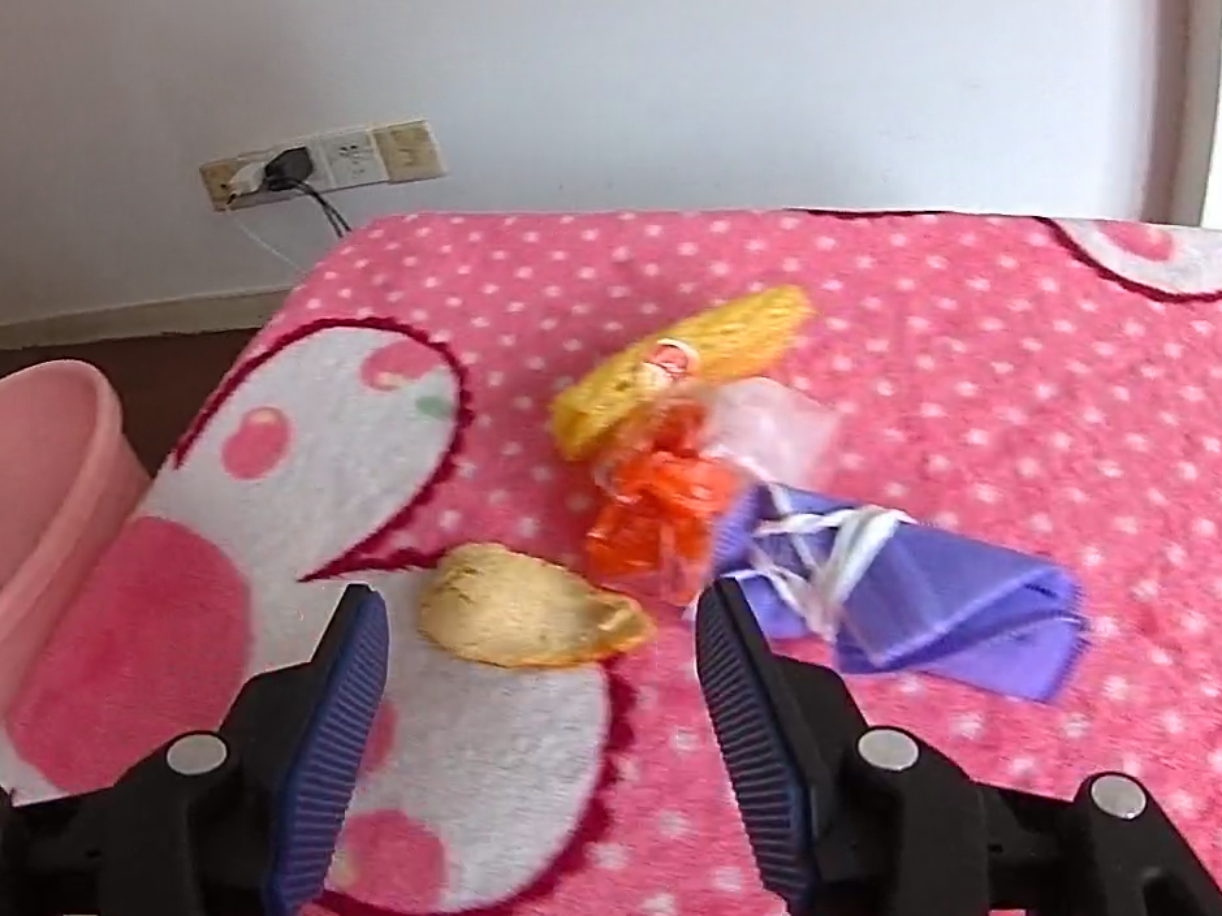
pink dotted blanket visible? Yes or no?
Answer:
Yes.
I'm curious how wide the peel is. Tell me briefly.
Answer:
Just about 1.2 inches.
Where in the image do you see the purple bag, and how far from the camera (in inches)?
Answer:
(919, 592), 6.0 inches
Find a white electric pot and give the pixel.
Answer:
I can't spot any white electric pot.
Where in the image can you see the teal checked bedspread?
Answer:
I can't find the teal checked bedspread in this picture.
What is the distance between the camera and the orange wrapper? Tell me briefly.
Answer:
7.6 inches from the camera.
